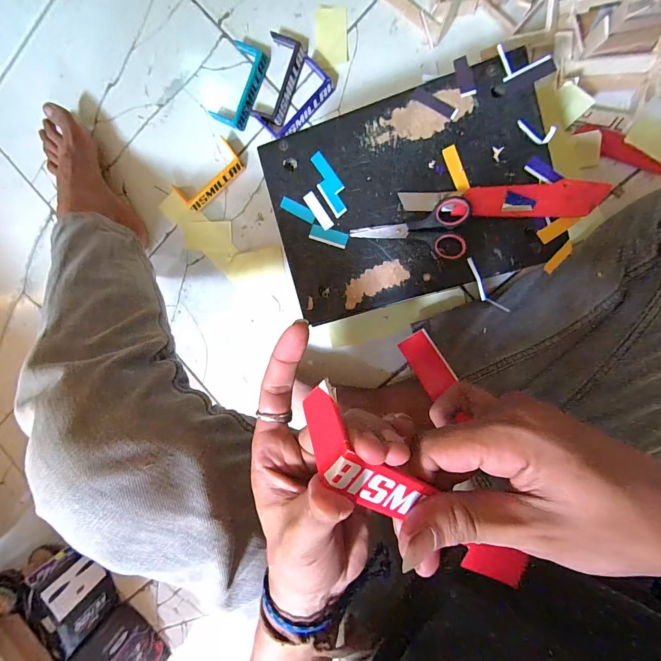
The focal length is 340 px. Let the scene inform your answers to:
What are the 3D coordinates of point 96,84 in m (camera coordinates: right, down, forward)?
(-0.368, -0.386, 0.531)

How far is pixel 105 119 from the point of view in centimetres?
53.5

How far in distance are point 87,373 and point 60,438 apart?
0.05 metres

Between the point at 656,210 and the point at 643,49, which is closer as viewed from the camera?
the point at 656,210

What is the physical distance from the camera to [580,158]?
42.5cm

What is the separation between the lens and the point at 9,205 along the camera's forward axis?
0.58 meters

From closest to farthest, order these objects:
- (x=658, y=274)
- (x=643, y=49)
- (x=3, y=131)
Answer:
(x=658, y=274) < (x=643, y=49) < (x=3, y=131)

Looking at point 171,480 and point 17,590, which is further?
point 17,590

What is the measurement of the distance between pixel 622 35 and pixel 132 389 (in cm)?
64.7

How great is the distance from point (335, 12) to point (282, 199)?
1.007ft

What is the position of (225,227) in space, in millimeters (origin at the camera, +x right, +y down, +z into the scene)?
(-161, -158, 520)

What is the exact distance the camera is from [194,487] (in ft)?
0.70

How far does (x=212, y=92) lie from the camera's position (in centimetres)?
49.8

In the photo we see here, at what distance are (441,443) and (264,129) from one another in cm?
49.5

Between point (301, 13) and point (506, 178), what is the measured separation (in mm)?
381

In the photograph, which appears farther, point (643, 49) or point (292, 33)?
point (292, 33)

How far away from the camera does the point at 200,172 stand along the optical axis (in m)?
0.52

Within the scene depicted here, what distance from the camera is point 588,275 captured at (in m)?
0.37

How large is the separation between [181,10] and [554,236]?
59.9cm

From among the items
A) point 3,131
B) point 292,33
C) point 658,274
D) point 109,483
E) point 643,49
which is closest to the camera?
point 109,483

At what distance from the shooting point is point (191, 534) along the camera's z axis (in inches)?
8.42

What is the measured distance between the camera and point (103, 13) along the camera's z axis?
516mm

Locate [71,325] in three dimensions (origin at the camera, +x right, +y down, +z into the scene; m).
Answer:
(-0.215, -0.004, 0.281)
